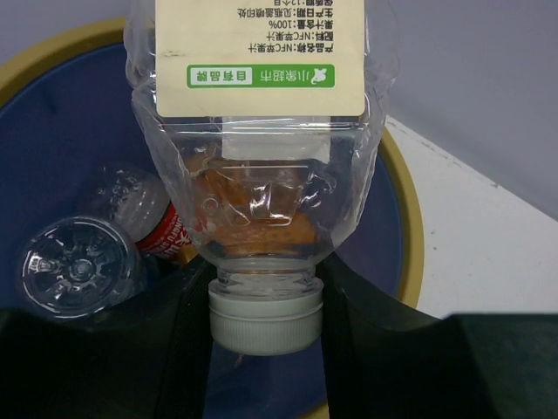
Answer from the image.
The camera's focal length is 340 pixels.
* **the bin located at (52, 131) depth estimate:** 8.4 inches
* **farther from viewpoint the spot at pixel (218, 250) vs the spot at pixel (450, 151):** The spot at pixel (450, 151)
* **the spot at pixel (545, 321) depth from viewpoint:** 1.4 inches
* **the spot at pixel (85, 78) distance from lens:** 8.3 inches
* **range the spot at pixel (450, 151) to the spot at pixel (85, 78):** 24.6 inches
* **line length the spot at pixel (166, 79) to the bin located at (52, 131):** 6.6 inches
* **camera range to the spot at pixel (492, 233):** 23.4 inches
* **the spot at pixel (163, 288) / the spot at pixel (492, 233) distance:** 25.3 inches
